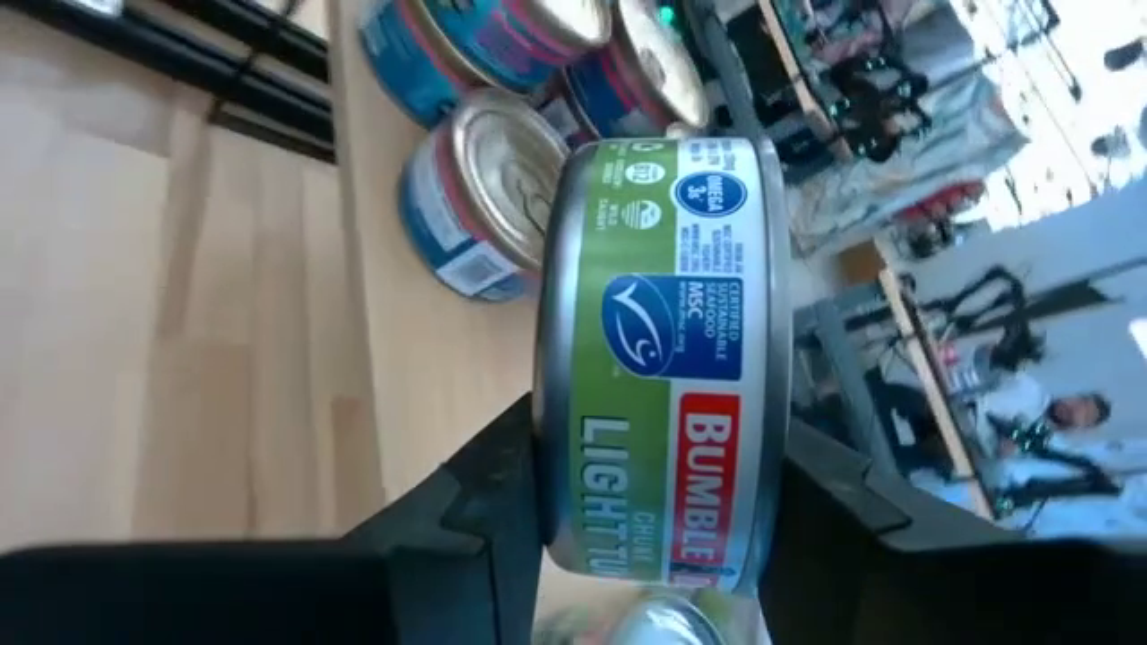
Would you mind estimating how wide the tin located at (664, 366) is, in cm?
4 centimeters
